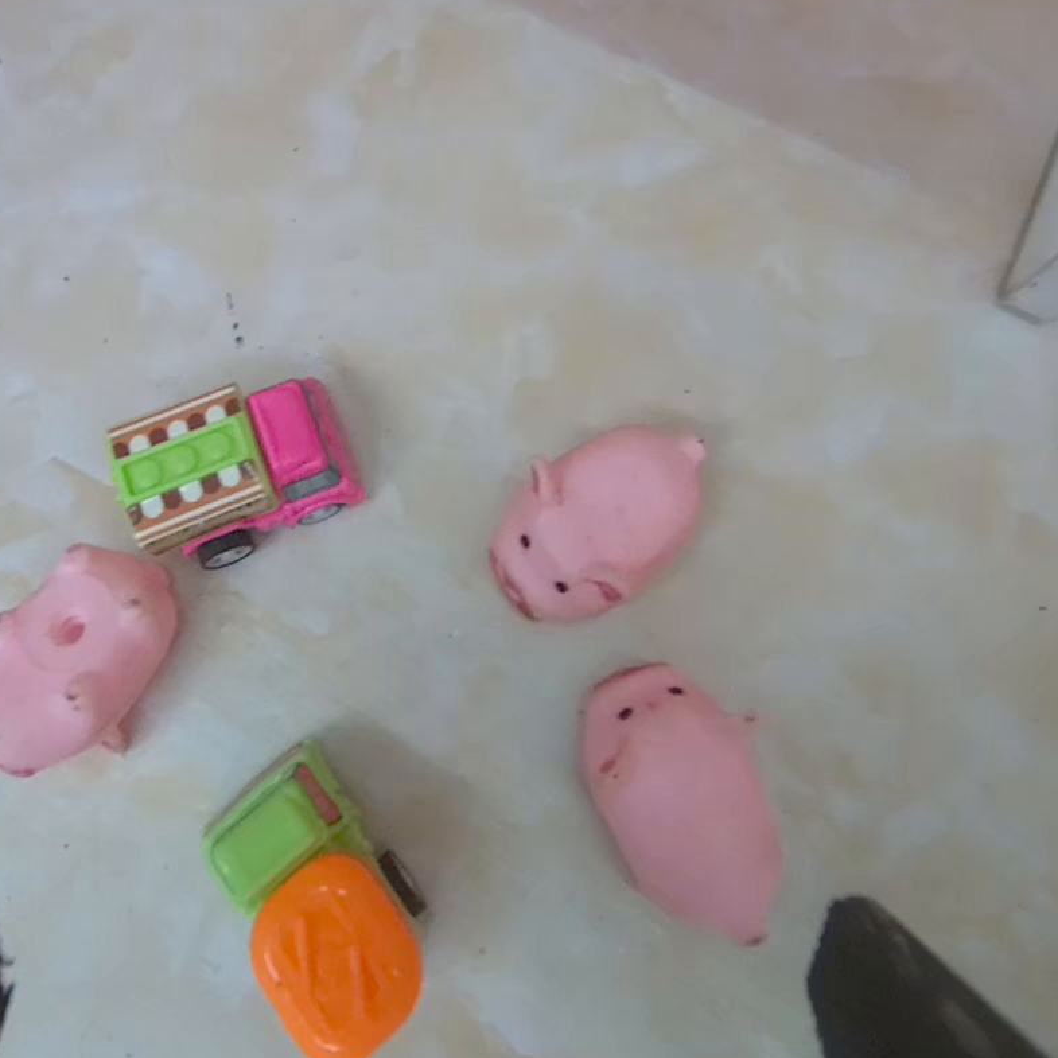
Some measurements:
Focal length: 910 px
1. How much is the width of the soft pink pig at (666, 749)? [metres] No need to be exact.
Around 0.03 meters
2. What depth does the camera see the soft pink pig at (666, 749) at? [metres] No need to be exact.
Around 0.17 meters
3. How far does the pink truck lie from the point of view of this shot? [metres] No need to be exact.
Around 0.19 meters
4. Report the point-to-point distance between the pink truck at (236, 467) and the soft pink pig at (666, 749). [metres] No need to be exact.
Around 0.10 meters
